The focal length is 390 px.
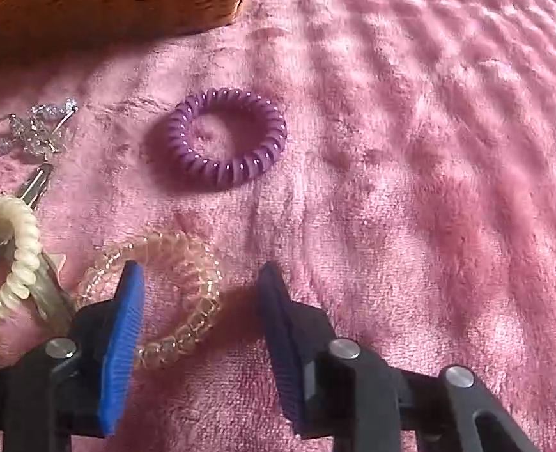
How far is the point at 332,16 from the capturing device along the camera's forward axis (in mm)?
230

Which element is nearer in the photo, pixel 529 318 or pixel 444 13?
pixel 529 318

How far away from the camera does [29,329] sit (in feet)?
0.39

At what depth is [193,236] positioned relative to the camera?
14.3 cm

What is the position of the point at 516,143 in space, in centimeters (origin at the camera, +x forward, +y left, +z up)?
(16.8, -12.1, 3.6)

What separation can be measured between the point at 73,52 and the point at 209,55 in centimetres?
9.8

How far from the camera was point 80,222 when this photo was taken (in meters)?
0.15

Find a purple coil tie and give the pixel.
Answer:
[219,147]

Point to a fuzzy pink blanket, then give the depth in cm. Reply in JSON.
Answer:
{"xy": [429, 97], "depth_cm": 18.5}

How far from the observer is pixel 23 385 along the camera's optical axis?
0.198 ft

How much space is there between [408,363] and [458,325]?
0.02m

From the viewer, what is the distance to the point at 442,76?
19.5cm

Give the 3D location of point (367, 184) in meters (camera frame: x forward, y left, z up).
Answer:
(0.155, -0.036, 0.016)

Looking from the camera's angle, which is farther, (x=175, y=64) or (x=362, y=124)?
(x=175, y=64)

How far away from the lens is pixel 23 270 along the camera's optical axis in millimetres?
119

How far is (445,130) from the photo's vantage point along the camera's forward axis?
0.565 feet

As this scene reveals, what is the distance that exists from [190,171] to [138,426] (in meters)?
0.10

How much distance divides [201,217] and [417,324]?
88 millimetres

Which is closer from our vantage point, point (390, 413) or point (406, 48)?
point (390, 413)
